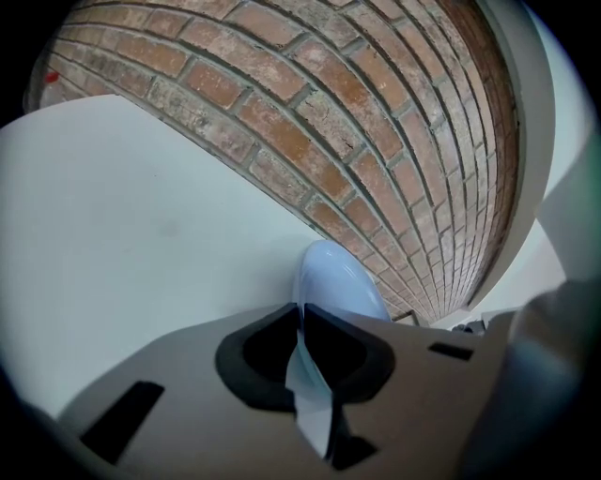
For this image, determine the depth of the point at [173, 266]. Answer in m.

0.096 m, roughly.

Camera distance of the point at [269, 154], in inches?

The point at [269, 154] sits about 8.3 in away.

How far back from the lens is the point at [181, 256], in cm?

10.6 cm, roughly.

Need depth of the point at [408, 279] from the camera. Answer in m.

Close to 0.482 m.

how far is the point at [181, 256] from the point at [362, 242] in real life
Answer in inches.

They're about 13.8 in apart.

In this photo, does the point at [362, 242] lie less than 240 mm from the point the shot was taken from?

No.

